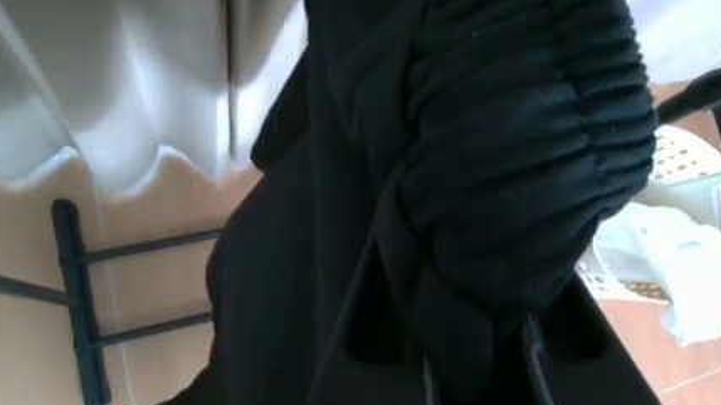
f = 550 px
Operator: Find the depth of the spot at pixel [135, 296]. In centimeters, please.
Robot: About 114.4 cm.
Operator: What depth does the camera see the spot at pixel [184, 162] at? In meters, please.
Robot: Maybe 1.239 m.
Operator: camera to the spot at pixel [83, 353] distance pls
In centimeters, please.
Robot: I'd say 107.9 cm.
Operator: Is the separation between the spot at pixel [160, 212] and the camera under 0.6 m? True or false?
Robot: False.
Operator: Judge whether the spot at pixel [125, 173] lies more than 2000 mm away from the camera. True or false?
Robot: False.
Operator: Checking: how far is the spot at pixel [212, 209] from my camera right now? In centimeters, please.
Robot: Depth: 122.4 cm.
